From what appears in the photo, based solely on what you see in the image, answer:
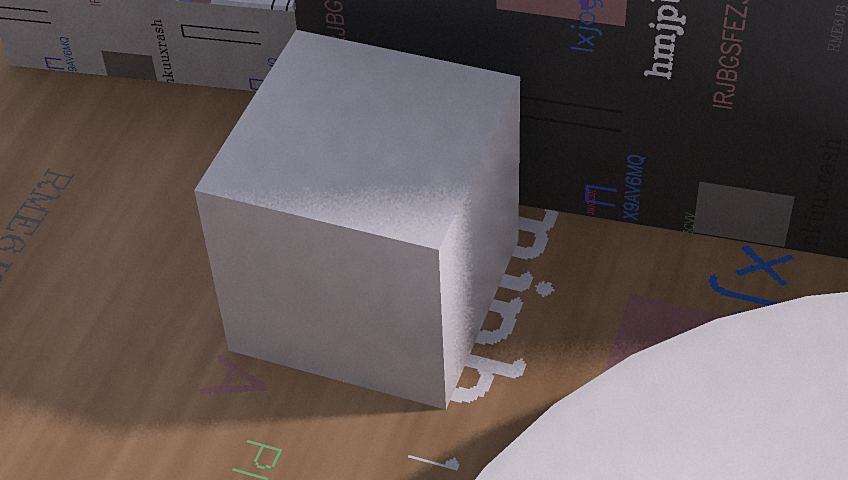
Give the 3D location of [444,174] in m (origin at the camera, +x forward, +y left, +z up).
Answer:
(0.295, -0.004, 0.013)

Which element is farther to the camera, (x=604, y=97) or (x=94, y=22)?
(x=94, y=22)

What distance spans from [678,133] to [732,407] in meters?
0.06

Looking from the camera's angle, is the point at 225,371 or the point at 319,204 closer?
the point at 319,204

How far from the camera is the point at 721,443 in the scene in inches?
11.54

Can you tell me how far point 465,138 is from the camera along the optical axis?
0.30m

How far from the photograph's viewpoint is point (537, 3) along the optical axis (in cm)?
31.1

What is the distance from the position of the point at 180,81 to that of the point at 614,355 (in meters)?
0.14

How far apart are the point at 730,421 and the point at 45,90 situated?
0.20 meters

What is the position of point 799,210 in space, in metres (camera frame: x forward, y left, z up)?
(0.335, -0.083, 0.006)

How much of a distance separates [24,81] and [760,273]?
0.19 m

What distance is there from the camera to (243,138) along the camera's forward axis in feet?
1.00

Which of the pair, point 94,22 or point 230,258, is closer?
point 230,258

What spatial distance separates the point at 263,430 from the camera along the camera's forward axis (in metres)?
0.32

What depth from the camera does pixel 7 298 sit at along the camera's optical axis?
1.129 ft

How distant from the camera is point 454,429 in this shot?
315 millimetres

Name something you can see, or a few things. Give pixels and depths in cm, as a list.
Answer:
- cube (365, 214): 28.8 cm

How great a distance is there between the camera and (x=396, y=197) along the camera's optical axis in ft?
0.95
